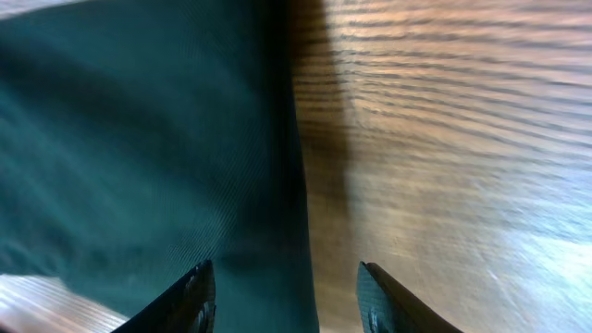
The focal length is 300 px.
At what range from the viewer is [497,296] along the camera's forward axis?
0.103 metres

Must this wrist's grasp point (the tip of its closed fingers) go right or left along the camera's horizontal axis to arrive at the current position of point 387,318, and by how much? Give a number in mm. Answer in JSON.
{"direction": "right", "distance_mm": 22}

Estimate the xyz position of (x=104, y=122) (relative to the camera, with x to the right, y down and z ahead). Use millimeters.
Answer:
(-75, -17, 119)

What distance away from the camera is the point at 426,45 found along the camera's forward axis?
7.9cm

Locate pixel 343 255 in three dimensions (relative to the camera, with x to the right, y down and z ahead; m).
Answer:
(0.020, 0.037, 0.122)

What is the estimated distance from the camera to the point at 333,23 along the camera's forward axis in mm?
86

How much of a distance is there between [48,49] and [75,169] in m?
0.051

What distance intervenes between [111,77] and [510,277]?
15.7 cm

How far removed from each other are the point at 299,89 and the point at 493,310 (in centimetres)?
10.3

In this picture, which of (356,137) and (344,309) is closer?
(356,137)

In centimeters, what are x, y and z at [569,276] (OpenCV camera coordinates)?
(8.4, 3.4, 9.0)

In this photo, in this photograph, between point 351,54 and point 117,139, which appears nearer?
point 351,54

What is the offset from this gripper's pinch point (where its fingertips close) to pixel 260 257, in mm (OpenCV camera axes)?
(-12, -2, 13)

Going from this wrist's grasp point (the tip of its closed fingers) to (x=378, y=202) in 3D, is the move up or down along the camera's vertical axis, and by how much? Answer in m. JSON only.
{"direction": "up", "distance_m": 0.022}

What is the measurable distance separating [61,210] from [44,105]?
2.10 inches

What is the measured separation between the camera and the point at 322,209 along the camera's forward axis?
116 millimetres

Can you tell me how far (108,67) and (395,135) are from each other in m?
0.105

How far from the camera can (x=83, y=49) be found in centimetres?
11.2

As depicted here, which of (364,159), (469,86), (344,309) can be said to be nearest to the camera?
(469,86)

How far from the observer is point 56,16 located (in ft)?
0.372

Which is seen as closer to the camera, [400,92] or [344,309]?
[400,92]

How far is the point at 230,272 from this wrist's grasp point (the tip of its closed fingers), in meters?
0.030

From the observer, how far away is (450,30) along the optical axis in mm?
76

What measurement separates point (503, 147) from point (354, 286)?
7.8 centimetres

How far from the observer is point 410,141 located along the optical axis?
3.62 inches

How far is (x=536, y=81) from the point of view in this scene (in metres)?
0.074

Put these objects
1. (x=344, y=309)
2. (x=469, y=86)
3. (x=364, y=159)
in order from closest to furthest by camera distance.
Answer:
(x=469, y=86)
(x=364, y=159)
(x=344, y=309)
